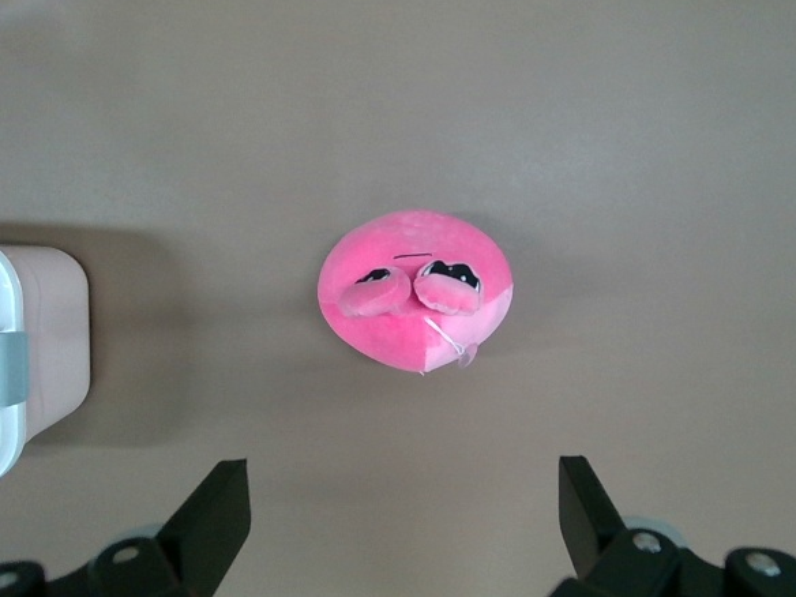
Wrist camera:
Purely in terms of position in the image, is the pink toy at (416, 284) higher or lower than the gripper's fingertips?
higher
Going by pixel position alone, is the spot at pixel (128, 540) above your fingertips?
no
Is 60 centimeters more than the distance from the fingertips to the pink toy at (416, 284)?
yes
